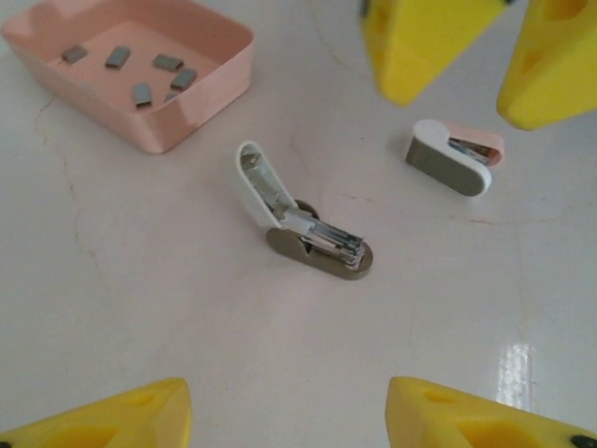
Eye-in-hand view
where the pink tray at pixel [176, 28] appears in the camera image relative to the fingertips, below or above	above
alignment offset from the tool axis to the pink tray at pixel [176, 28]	left: 0.10 m, up: 0.09 m
